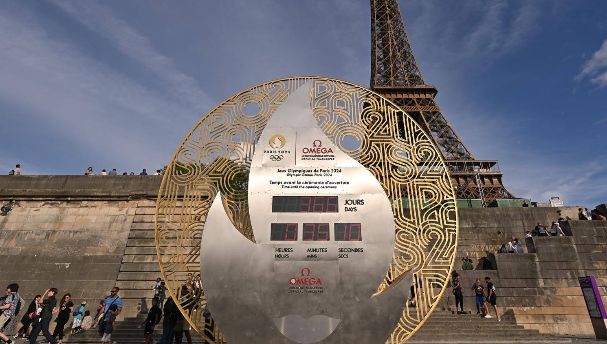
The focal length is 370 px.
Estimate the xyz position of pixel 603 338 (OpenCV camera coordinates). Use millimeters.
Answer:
(9922, 5429, 12435)

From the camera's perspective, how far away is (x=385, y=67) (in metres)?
42.8

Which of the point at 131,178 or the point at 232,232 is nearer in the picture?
the point at 232,232

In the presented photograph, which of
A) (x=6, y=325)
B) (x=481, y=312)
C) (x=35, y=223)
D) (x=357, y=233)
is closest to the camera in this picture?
(x=357, y=233)

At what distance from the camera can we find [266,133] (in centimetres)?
713

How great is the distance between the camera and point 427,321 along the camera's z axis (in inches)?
520

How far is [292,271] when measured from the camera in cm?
636

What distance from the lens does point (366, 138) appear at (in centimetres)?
767

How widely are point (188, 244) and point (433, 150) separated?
5.63 meters

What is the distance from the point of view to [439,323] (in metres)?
12.9

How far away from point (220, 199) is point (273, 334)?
2.41 metres

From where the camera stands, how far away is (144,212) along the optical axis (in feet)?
53.7

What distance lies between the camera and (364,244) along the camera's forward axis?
6476 mm

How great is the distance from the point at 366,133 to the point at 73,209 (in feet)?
47.9

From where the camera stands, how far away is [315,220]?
21.6ft

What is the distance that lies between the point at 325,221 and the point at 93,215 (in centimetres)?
1370

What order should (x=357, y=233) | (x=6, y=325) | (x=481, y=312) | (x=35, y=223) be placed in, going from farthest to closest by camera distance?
1. (x=35, y=223)
2. (x=481, y=312)
3. (x=6, y=325)
4. (x=357, y=233)

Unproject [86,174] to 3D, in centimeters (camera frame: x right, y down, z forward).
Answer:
(-1001, 3, 1759)

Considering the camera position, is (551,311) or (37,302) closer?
(37,302)

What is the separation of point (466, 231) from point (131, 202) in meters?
15.2

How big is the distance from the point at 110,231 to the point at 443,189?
14073 mm

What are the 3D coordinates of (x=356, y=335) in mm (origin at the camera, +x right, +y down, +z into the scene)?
(877, 2645, 6290)

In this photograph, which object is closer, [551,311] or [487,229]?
[551,311]
